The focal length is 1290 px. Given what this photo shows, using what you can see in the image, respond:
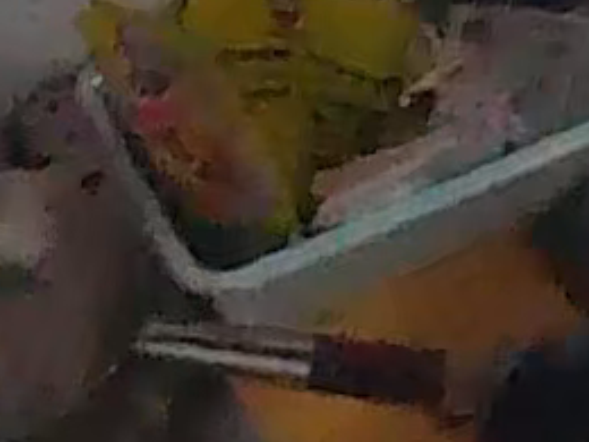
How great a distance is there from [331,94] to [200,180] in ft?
0.347

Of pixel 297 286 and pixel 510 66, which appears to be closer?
pixel 297 286

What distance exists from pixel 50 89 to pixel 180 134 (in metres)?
0.147

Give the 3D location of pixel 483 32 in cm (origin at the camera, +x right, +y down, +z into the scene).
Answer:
(14.5, -14.4, 98.5)

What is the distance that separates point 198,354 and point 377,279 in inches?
6.22

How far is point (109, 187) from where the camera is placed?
86.3 cm

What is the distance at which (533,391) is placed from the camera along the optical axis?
0.802 meters

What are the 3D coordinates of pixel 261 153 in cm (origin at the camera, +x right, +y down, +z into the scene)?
(-2.2, -4.6, 86.4)

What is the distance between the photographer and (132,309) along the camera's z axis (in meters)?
0.854

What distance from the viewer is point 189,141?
2.808ft

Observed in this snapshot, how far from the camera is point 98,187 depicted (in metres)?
0.863

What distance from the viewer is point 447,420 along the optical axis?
803 mm

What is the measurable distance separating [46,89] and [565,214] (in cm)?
38.4

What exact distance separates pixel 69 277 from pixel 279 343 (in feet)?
0.590

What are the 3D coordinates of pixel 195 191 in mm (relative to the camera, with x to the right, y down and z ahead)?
(-66, -20, 871)

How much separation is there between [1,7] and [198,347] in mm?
357

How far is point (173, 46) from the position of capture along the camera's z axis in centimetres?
82.5

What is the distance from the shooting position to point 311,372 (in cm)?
73.4

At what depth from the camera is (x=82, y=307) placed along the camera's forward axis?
0.842 metres
